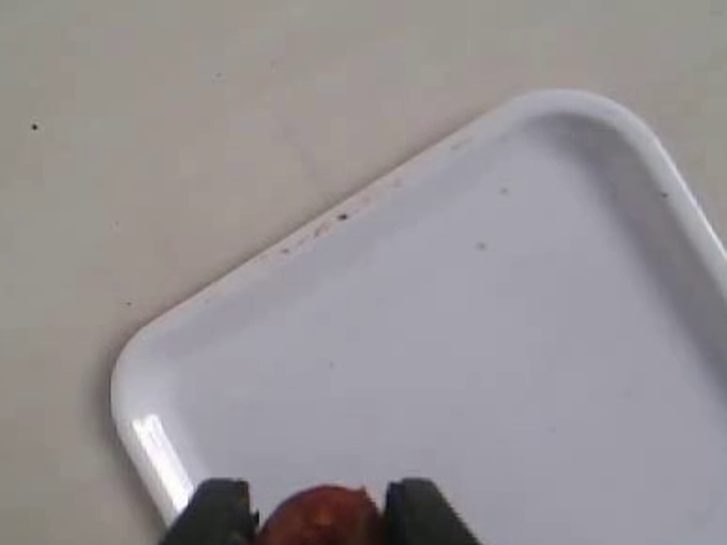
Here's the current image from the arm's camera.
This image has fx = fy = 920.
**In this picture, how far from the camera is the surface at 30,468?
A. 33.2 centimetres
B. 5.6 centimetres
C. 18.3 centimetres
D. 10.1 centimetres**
A

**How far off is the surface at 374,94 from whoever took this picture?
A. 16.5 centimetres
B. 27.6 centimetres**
B

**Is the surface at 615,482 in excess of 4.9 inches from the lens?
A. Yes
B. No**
A

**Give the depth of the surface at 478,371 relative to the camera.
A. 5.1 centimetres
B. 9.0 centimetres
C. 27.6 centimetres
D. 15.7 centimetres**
C

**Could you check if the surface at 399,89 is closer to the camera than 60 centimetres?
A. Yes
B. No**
A

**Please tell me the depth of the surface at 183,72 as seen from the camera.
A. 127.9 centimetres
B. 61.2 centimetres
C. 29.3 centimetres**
C

